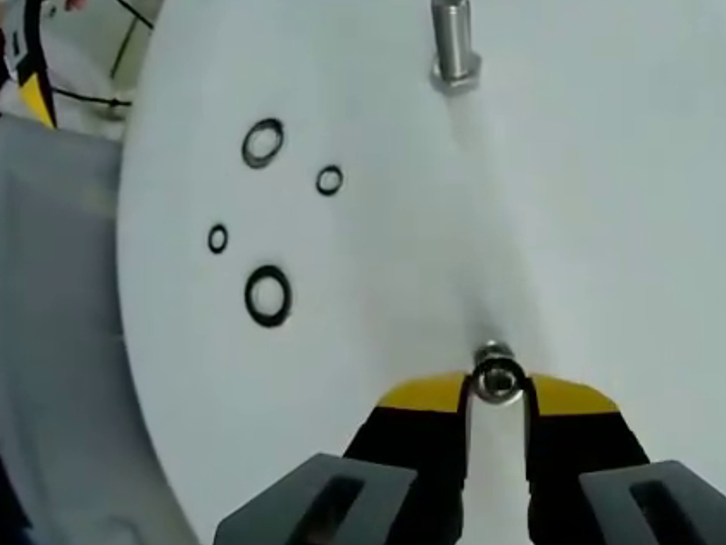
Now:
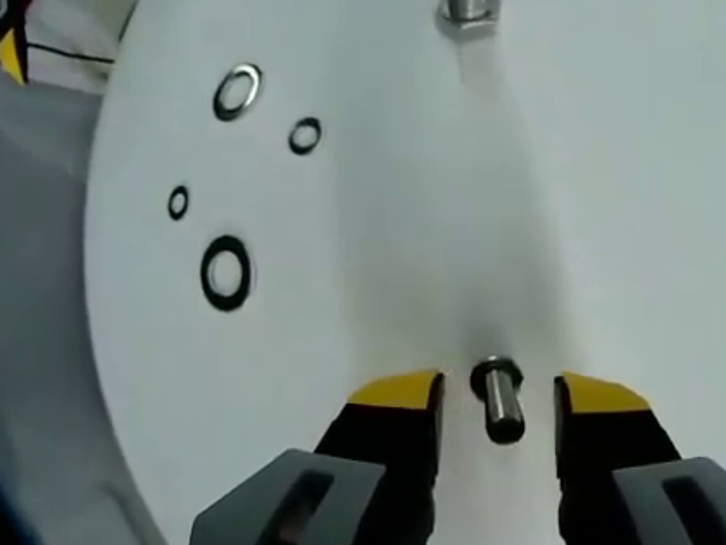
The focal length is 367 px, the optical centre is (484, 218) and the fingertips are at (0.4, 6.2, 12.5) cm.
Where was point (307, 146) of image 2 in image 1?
[332, 189]
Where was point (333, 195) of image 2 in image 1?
[356, 231]
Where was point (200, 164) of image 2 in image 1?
[235, 205]
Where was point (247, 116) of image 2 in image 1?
[274, 163]
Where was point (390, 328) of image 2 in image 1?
[410, 339]
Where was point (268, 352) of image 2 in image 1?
[309, 362]
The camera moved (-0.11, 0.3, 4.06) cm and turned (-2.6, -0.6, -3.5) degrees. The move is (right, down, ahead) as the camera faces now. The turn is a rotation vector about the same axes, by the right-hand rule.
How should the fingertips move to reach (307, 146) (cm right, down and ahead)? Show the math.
In image 1: (332, 189)
Lens distortion: too large to triangulate
Depth: about 15.2 cm
Right of the camera: about -8.1 cm
Down from the camera: about -3.3 cm
From the fingertips = (right, down, depth) - fingertips = (-8.1, -3.3, 15.2) - (0.4, 6.2, 12.5) = (-8.5, -9.5, 2.7) cm
Between the fingers? no
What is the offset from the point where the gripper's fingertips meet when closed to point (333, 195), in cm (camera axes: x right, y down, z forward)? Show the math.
In image 1: (356, 231)
Lens distortion: too large to triangulate
Depth: about 14.7 cm
Right of the camera: about -6.4 cm
Down from the camera: about -1.0 cm
From the fingertips = (right, down, depth) - fingertips = (-6.4, -1.0, 14.7) - (0.4, 6.2, 12.5) = (-6.8, -7.2, 2.2) cm
Between the fingers? no
